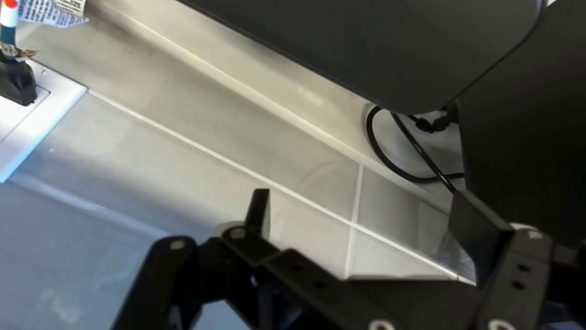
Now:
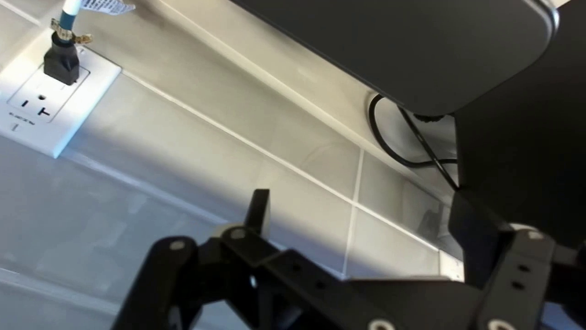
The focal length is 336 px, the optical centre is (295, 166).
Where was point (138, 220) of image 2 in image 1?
[94, 250]
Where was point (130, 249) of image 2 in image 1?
[82, 283]
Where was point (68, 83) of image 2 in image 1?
[25, 104]
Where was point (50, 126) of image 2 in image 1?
out of view
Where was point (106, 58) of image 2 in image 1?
[69, 78]
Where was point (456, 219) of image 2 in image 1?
on the gripper
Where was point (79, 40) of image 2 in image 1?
[24, 54]
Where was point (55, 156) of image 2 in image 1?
[2, 180]
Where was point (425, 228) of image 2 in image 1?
[443, 253]
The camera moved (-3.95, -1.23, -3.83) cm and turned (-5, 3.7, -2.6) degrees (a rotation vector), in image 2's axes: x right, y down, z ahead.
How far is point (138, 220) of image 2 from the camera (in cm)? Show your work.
Same point in image 1: (94, 250)
Lens distortion: small
Corrected for the turn = (94, 250) rotated by (5, -3.7, 2.6) degrees = (64, 212)
Shift in x = 64 - 138 = -74 px
Pixels from centre = 64 - 295 = -231 px
Depth = (focal length · move right - pixels from centre · move ahead) / shift = (336 · (-3.95) - (-231) · (-3.83)) / (-74) = (-1327.2 - 884.73) / (-74) = -2211.93 / (-74) = 29.9 cm
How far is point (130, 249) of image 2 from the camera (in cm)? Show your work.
Same point in image 1: (82, 283)
Lens distortion: small
Corrected for the turn = (82, 283) rotated by (5, -3.7, 2.6) degrees = (52, 245)
Shift in x = 52 - 130 = -78 px
Pixels from centre = 52 - 295 = -243 px
Depth = (focal length · move right - pixels from centre · move ahead) / shift = (336 · (-3.95) - (-243) · (-3.83)) / (-78) = (-1327.2 - 930.69) / (-78) = -2257.89 / (-78) = 28.9 cm
